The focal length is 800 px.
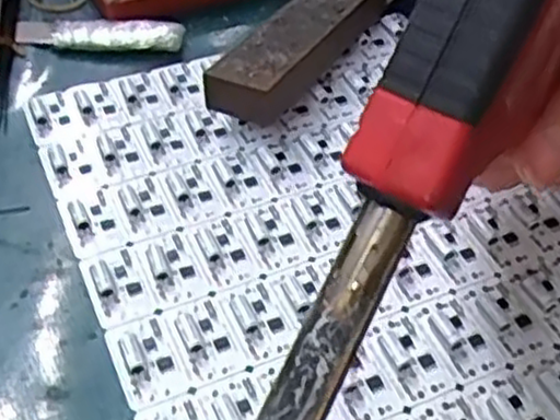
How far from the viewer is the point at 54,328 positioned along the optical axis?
0.280 meters

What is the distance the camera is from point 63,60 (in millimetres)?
391

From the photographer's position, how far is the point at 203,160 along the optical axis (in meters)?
0.344

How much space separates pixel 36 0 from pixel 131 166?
0.479 feet

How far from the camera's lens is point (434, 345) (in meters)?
0.274

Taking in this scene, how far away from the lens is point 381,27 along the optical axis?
0.413 metres

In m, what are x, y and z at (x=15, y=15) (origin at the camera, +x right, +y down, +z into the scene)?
(-0.133, -0.098, 0.412)

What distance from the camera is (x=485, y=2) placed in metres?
0.182

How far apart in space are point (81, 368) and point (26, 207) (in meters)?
0.080

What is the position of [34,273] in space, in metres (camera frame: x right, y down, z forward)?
(-0.090, 0.023, 0.299)

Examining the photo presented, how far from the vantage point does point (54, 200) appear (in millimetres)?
324

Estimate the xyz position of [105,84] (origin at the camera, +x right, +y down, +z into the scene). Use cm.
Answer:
(-8.1, -5.8, 37.6)

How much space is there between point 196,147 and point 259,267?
73 mm

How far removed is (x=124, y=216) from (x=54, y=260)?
32mm

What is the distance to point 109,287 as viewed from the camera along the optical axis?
28.8cm

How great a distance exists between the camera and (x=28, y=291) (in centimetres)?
29.4
